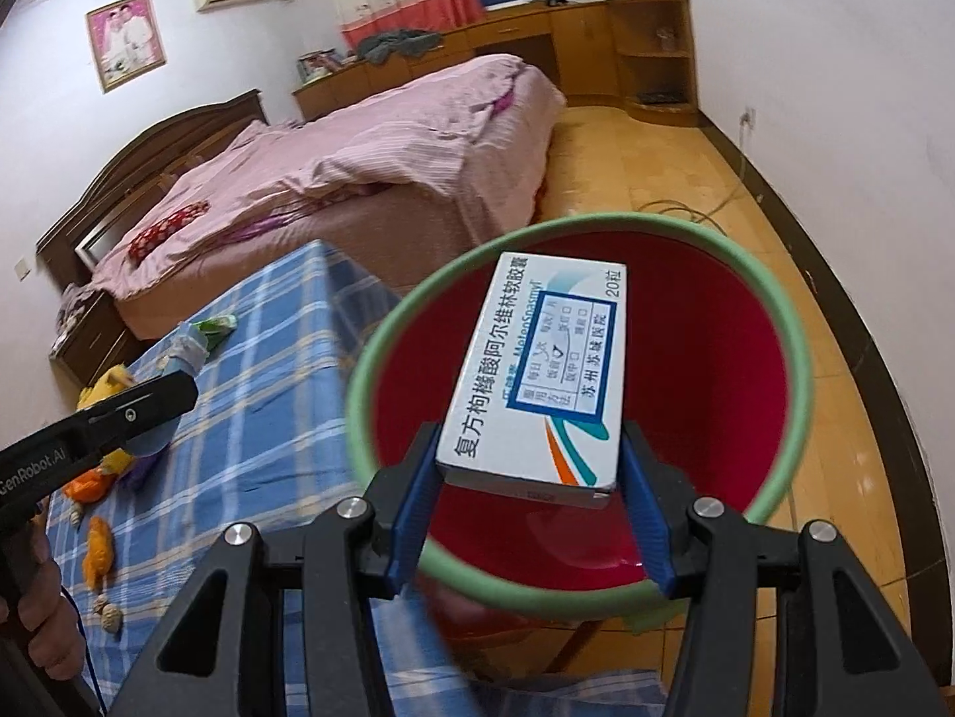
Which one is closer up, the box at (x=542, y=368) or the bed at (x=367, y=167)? the box
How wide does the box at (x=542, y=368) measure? 5 cm
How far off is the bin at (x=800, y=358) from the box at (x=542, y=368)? 14 cm
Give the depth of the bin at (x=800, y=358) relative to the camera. 17 cm
